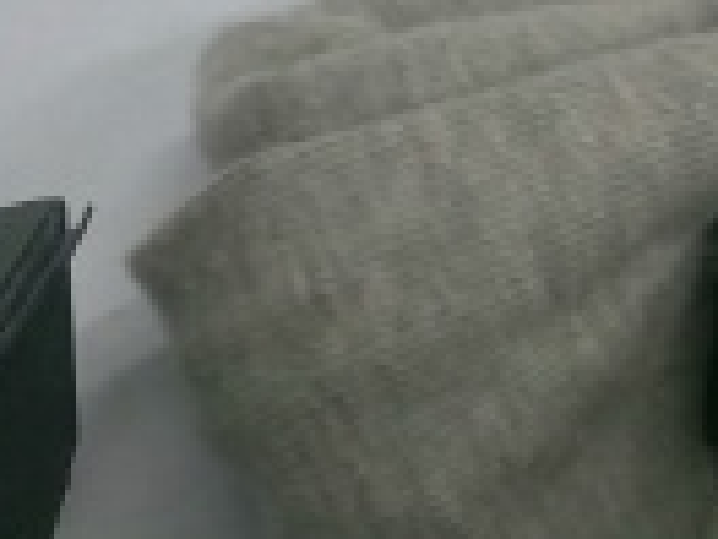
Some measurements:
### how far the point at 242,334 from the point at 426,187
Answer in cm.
1.8

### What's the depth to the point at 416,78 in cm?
10.5

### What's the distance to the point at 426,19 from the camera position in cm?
12.6

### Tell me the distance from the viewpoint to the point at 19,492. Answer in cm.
8.2

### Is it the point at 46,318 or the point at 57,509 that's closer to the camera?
point at 46,318

